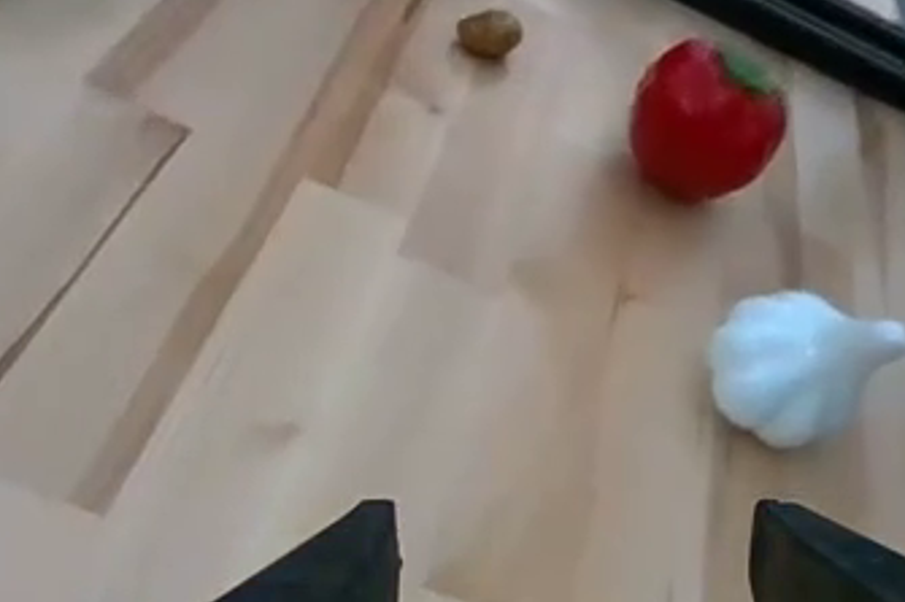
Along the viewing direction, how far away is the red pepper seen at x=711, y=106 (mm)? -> Approximately 366 millimetres
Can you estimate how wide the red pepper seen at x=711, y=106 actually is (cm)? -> Approximately 6.6 centimetres
